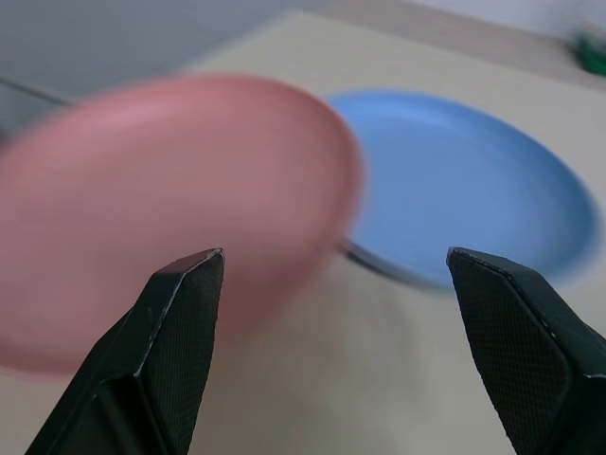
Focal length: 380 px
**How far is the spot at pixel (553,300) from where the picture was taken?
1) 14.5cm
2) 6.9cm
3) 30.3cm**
2) 6.9cm

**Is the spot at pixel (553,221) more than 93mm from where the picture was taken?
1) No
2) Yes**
2) Yes

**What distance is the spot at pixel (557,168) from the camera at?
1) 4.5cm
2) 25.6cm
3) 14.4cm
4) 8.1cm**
2) 25.6cm

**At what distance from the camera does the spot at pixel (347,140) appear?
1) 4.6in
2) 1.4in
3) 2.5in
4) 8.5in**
4) 8.5in

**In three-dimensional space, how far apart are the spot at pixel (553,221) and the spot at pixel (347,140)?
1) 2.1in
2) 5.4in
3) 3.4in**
2) 5.4in

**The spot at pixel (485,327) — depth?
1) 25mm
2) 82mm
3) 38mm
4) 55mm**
2) 82mm

